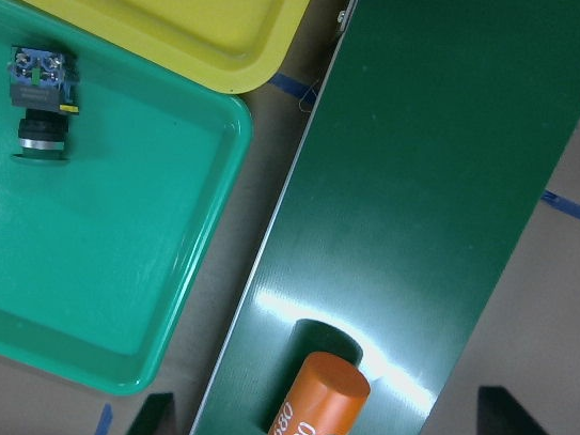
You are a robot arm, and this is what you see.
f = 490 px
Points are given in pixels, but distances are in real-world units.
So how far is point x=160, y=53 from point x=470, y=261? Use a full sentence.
The real-world distance between point x=160, y=53 and point x=470, y=261 is approximately 23.9 centimetres.
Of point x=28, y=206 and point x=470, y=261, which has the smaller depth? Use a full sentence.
Between point x=28, y=206 and point x=470, y=261, the one closer to the camera is point x=470, y=261.
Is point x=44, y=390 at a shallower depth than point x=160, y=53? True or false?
false
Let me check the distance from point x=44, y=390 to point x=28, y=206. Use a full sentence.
The direct distance between point x=44, y=390 and point x=28, y=206 works out to 15.9 centimetres.
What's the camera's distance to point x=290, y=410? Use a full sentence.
From the lens, point x=290, y=410 is about 31.3 centimetres away.
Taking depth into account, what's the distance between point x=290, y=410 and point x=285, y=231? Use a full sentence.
A string stretched from point x=290, y=410 to point x=285, y=231 would measure 11.4 centimetres.
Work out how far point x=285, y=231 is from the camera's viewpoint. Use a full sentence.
The photo places point x=285, y=231 at a depth of 31.0 centimetres.
